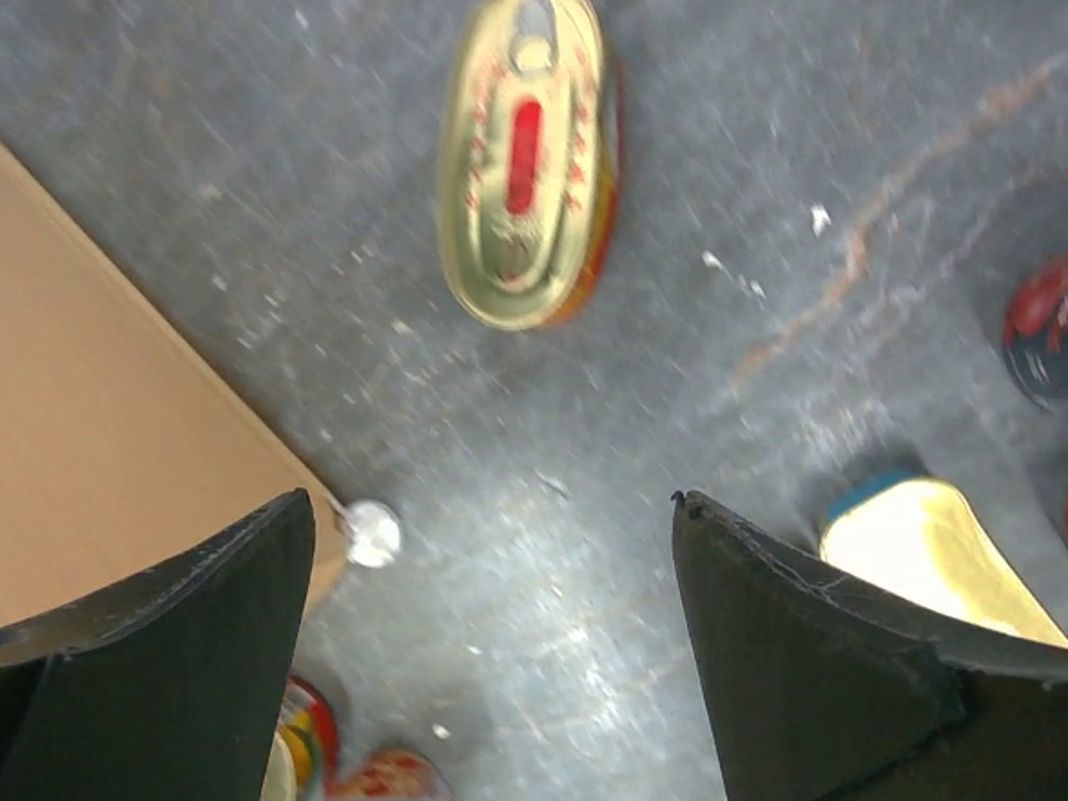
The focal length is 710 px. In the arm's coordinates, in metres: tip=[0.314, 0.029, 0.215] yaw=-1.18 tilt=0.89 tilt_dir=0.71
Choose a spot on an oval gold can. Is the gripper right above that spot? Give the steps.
Oval gold can: pixel (528, 162)
Where the gripper would land: (643, 447)
Offset right in the picture ≈ -0.044 m
Offset up in the picture ≈ 0.126 m
Picture right, in the arm's axes = (cos(yaw), sin(yaw)) = (cos(-1.18), sin(-1.18)) = (0.381, -0.925)
Picture up, in the arm's axes = (-sin(yaw), cos(yaw)) = (0.925, 0.381)
Move = offset right × picture right + offset up × picture up = -0.044 × (0.381, -0.925) + 0.126 × (0.925, 0.381) = (0.100, 0.089) m
New position = tip + move = (0.314, 0.029) + (0.100, 0.089) = (0.414, 0.118) m
Distance to move = √(0.100² + 0.089²) = 0.134 m
Lined up (within 0.02 m)? 0.134 ≥ 0.02, so no
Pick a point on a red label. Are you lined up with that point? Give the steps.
Red label: pixel (528, 116)
Where the gripper would land: (643, 447)
Offset right in the picture ≈ -0.044 m
Offset up in the picture ≈ 0.146 m
Picture right, in the arm's axes = (cos(yaw), sin(yaw)) = (cos(-1.18), sin(-1.18)) = (0.381, -0.925)
Picture up, in the arm's axes = (-sin(yaw), cos(yaw)) = (0.925, 0.381)
Move = offset right × picture right + offset up × picture up = -0.044 × (0.381, -0.925) + 0.146 × (0.925, 0.381) = (0.118, 0.096) m
New position = tip + move = (0.314, 0.029) + (0.118, 0.096) = (0.432, 0.125) m
Distance to move = √(0.118² + 0.096²) = 0.152 m
Lined up (within 0.02 m)? 0.152 ≥ 0.02, so no
